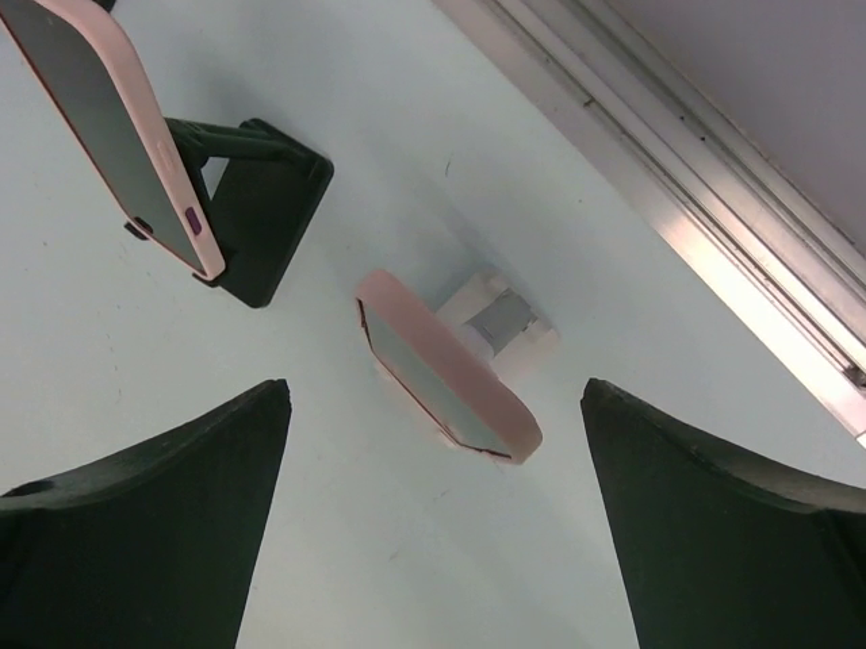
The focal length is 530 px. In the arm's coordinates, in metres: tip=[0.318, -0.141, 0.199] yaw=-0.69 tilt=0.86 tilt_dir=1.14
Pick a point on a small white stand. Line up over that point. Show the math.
Small white stand: at (509, 325)
Going straight down, the gripper lands at: (524, 335)
Error right in the image ≈ -0.009 m
Error up in the image ≈ 0.007 m
Image right, in the arm's axes = (cos(yaw), sin(yaw)) = (cos(-0.69), sin(-0.69)) = (0.771, -0.637)
Image up, in the arm's axes = (-sin(yaw), cos(yaw)) = (0.637, 0.771)
Move = error right · image right + error up · image up = -0.009 · (0.771, -0.637) + 0.007 · (0.637, 0.771) = (-0.002, 0.011) m
Target = tip + move = (0.318, -0.141) + (-0.002, 0.011) = (0.316, -0.130) m
Length of the move = √((-0.002)² + 0.011²) = 0.011 m
Lined up before moving (within 0.02 m)? 0.011 < 0.02, so yes
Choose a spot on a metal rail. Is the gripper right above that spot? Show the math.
Metal rail: at (704, 229)
Going straight down, the gripper lands at: (524, 335)
Error right in the image ≈ 0.101 m
Error up in the image ≈ 0.063 m
Image right, in the arm's axes = (cos(yaw), sin(yaw)) = (cos(-0.69), sin(-0.69)) = (0.771, -0.637)
Image up, in the arm's axes = (-sin(yaw), cos(yaw)) = (0.637, 0.771)
Move = error right · image right + error up · image up = 0.101 · (0.771, -0.637) + 0.063 · (0.637, 0.771) = (0.118, -0.016) m
Target = tip + move = (0.318, -0.141) + (0.118, -0.016) = (0.436, -0.157) m
Length of the move = √(0.118² + (-0.016)²) = 0.119 m
Lined up (within 0.02 m)? 0.119 ≥ 0.02, so no
